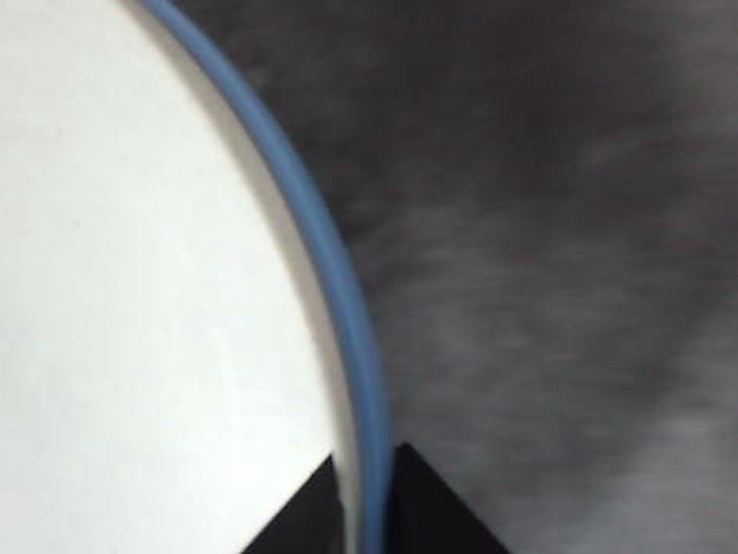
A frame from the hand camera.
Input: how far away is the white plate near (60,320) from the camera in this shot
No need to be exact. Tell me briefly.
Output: The white plate near (60,320) sits about 17 cm away.
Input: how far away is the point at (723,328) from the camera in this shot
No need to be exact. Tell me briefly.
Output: The point at (723,328) sits about 15 cm away.
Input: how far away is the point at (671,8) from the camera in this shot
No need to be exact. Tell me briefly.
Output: The point at (671,8) sits about 16 cm away.
